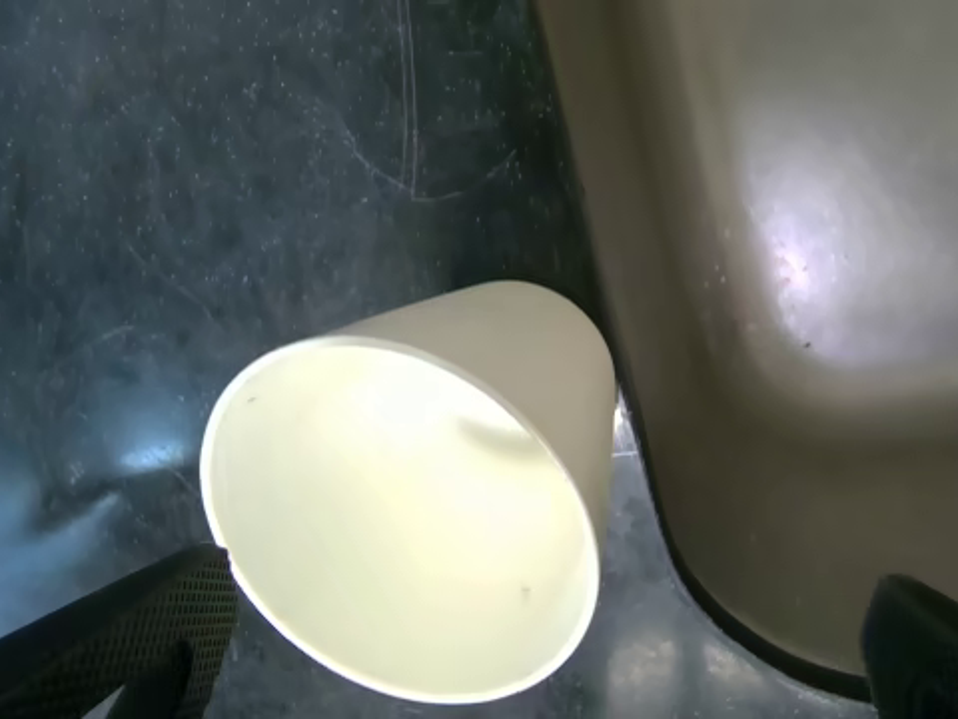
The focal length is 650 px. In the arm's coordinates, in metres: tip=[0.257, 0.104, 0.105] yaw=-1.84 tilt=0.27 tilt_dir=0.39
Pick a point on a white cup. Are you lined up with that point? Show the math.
White cup: pixel (406, 450)
Spot straight below the gripper: (634, 339)
Gap right in the image ≈ -0.053 m
Gap up in the image ≈ -0.019 m
Image right, in the arm's axes = (cos(yaw), sin(yaw)) = (cos(-1.84), sin(-1.84)) = (-0.266, -0.964)
Image up, in the arm's axes = (-sin(yaw), cos(yaw)) = (0.964, -0.266)
Move = gap right * image right + gap up * image up = -0.053 * (-0.266, -0.964) + (-0.019) * (0.964, -0.266) = (-0.004, 0.056) m
Goal = tip + move = (0.257, 0.104) + (-0.004, 0.056) = (0.253, 0.160) m
Distance to move = sqrt((-0.004)^2 + 0.056^2) = 0.056 m
Lined up (within 0.02 m)? 0.056 >= 0.02, so no
